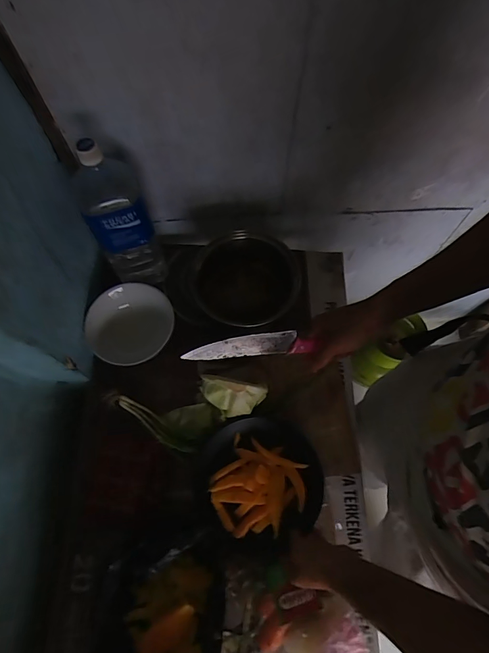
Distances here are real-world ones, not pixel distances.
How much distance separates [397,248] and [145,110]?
65.2 centimetres

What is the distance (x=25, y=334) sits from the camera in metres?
0.50

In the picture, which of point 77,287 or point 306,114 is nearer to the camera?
point 306,114

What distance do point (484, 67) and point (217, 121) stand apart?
367 mm

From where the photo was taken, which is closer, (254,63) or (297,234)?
(254,63)

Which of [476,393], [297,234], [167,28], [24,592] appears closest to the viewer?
[476,393]

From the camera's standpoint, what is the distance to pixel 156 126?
56.5cm

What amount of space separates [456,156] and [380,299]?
371 millimetres

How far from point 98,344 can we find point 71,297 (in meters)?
0.09

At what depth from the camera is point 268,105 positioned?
54.1 cm

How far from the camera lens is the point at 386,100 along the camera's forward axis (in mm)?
545

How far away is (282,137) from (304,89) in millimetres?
85

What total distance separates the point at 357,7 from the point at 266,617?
2.577 feet

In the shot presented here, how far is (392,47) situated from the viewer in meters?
0.47

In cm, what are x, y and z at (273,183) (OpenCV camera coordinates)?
(5.3, -26.3, 69.8)

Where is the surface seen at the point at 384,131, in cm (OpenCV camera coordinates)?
(22.2, -30.8, 59.9)

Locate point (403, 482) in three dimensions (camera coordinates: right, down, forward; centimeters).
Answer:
(19.6, 19.3, 46.7)

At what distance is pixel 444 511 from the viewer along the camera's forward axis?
0.34 m

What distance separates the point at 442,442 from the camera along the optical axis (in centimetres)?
32.6

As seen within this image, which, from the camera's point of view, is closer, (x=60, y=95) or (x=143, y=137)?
(x=60, y=95)

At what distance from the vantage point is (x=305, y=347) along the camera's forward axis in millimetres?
534

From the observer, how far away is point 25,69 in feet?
1.64

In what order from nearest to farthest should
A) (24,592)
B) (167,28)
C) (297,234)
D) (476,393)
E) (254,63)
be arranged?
(476,393)
(167,28)
(254,63)
(24,592)
(297,234)
